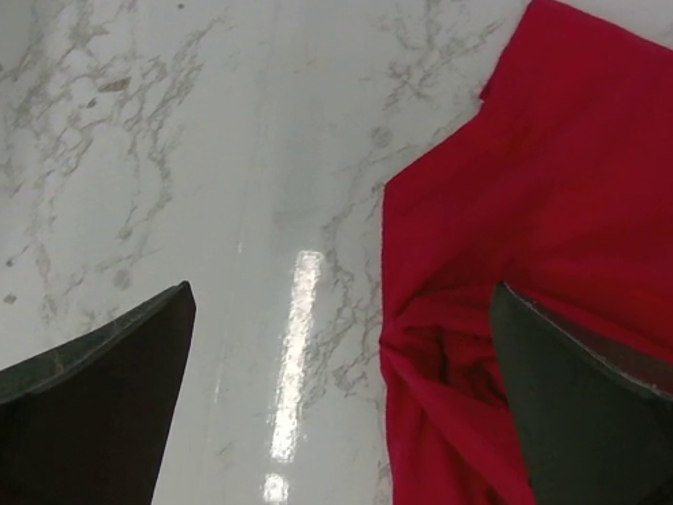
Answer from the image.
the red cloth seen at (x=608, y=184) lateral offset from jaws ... right 14.0cm
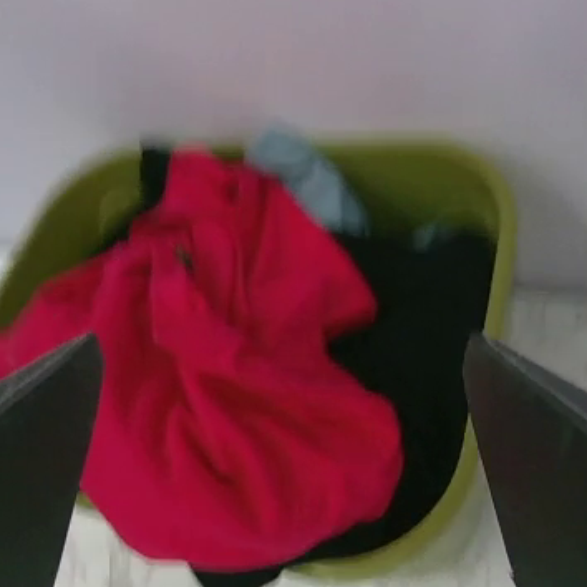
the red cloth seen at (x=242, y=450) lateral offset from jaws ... left 1.9cm
